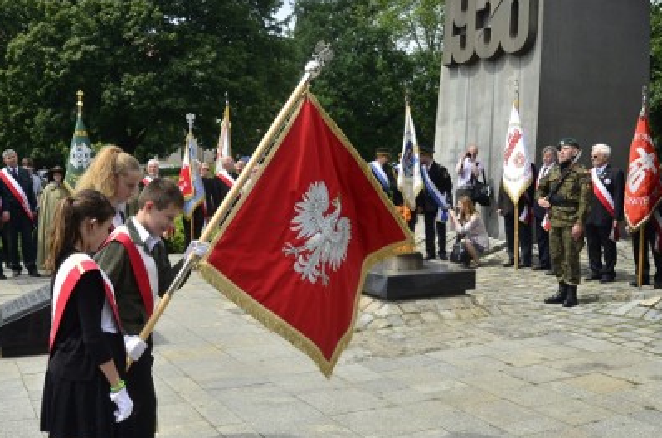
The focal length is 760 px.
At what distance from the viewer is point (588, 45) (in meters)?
14.8

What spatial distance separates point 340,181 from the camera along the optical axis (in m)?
5.03

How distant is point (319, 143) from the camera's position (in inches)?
192

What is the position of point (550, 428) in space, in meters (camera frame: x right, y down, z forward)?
(1.56, 1.50, 5.52)

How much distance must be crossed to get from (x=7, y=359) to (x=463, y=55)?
12.1m

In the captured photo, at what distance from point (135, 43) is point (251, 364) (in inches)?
921

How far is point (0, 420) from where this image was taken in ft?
18.2

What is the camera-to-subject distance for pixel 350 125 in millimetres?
46811

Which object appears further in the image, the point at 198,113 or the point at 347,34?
the point at 347,34

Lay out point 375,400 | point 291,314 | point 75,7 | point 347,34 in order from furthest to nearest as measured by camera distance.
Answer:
point 347,34, point 75,7, point 375,400, point 291,314

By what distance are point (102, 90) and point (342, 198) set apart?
26.2 meters

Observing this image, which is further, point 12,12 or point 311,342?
point 12,12

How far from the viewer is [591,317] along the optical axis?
9.45 m

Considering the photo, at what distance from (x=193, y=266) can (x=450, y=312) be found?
18.3ft

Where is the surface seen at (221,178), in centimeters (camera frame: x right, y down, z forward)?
(-241, -89, 1655)

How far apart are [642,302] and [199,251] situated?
284 inches

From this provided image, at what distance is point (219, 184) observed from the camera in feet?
54.5

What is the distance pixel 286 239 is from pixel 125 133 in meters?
28.1

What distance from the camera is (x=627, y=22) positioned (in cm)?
1513

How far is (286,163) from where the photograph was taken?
4.68 m

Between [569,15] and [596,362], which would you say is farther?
[569,15]

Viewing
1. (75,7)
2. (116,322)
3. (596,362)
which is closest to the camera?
(116,322)

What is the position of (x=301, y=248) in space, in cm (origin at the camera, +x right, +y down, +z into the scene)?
(-19, 18, 472)
